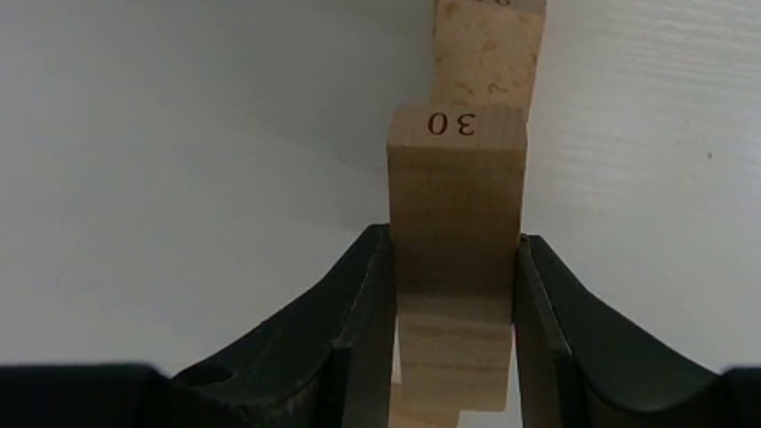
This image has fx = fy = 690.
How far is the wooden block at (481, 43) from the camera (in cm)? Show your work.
Real span ≈ 2.4 cm
Edges: (434, 39), (538, 48)
Span in the image = √((538 - 434)² + (48 - 39)²) = 104 px
Distance = focal length · real span / span in the image = 690 · 2.4 / 104 = 15.9 cm
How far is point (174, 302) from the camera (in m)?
0.246
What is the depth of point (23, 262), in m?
0.247
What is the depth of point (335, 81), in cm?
19.9
